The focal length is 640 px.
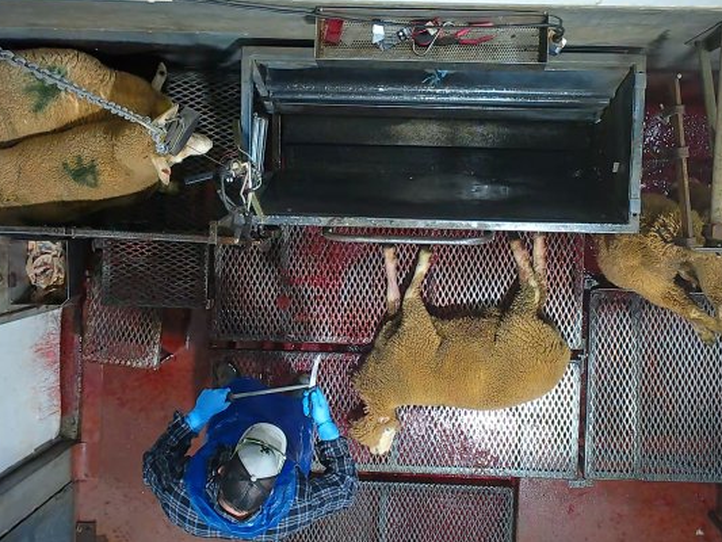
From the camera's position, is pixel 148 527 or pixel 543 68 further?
pixel 148 527

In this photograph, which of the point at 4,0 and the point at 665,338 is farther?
the point at 665,338

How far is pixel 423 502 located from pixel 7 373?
9.48ft

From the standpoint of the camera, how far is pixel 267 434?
2842 mm

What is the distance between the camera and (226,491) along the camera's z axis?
105 inches

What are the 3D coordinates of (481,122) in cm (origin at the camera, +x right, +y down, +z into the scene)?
(75, -92, 392)

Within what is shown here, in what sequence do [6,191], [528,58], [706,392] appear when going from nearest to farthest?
[528,58], [6,191], [706,392]

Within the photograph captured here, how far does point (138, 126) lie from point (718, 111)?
285 cm

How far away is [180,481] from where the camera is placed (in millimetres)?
3167

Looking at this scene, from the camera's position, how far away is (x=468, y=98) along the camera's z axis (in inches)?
144

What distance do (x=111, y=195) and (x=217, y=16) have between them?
1.17m

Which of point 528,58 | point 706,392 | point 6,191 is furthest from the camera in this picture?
point 706,392

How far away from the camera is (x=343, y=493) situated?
11.2 feet

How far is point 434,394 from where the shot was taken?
155 inches

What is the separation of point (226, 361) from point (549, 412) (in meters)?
2.19

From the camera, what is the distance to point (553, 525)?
4626 mm

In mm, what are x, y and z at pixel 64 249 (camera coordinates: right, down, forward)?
(-1960, -140, 4332)

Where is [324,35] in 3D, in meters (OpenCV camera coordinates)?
(-0.17, -1.11, 3.02)

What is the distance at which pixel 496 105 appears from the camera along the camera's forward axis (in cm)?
372

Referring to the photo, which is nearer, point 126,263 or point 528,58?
point 528,58

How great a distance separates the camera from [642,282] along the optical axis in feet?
12.1

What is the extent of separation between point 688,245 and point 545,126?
1157mm

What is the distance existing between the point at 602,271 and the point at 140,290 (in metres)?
2.91
